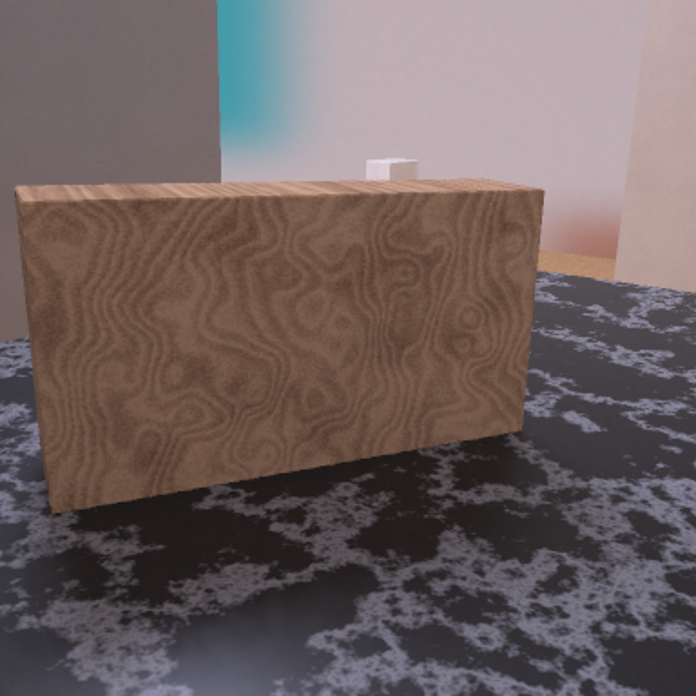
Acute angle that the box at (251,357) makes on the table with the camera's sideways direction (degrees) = 24
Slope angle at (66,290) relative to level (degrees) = 90
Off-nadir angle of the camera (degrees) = 73
